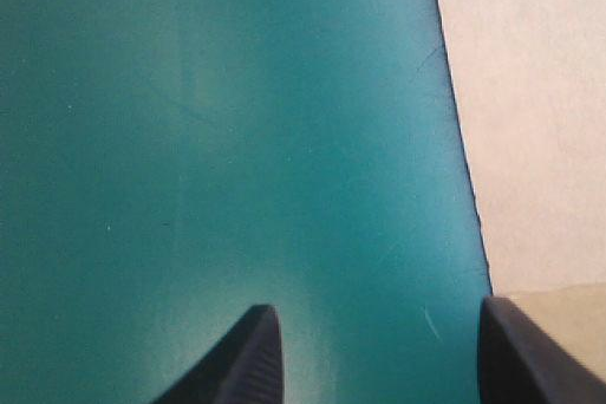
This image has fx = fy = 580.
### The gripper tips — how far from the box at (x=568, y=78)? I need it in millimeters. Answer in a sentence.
The straight-line distance between the gripper tips and the box at (x=568, y=78) is 220 mm.

